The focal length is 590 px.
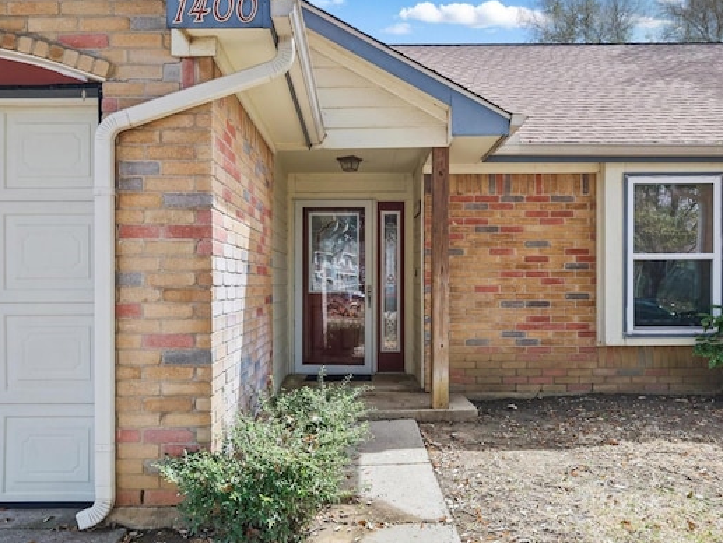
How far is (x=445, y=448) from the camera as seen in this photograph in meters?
4.41

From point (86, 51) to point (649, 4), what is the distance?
54.6 ft

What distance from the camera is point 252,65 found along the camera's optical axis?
3291 millimetres

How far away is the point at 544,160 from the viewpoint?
18.9 feet

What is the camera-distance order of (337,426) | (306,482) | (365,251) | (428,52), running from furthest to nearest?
1. (428,52)
2. (365,251)
3. (337,426)
4. (306,482)

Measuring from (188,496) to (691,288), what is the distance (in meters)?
5.40

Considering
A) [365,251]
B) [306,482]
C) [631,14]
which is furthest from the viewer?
[631,14]

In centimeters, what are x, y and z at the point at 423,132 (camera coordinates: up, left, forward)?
(116, -51, 493)

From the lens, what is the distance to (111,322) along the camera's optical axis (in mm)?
2882

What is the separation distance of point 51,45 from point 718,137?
5.82 metres

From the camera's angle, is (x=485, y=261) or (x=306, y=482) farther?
(x=485, y=261)

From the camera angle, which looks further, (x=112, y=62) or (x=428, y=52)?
(x=428, y=52)

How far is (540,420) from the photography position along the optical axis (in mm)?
5249

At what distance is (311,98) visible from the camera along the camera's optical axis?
12.9 feet

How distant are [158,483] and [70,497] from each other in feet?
1.86

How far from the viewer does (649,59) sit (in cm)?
846

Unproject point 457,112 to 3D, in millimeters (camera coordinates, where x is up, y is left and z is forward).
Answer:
(1246, -756, 4643)

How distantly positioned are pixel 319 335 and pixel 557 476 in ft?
12.1

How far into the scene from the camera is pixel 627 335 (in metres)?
5.90

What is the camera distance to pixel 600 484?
371 centimetres

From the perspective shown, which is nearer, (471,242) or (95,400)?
(95,400)

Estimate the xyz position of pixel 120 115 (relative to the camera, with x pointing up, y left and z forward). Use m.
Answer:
(0.76, 1.18, 2.87)

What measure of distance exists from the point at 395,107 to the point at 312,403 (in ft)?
8.61
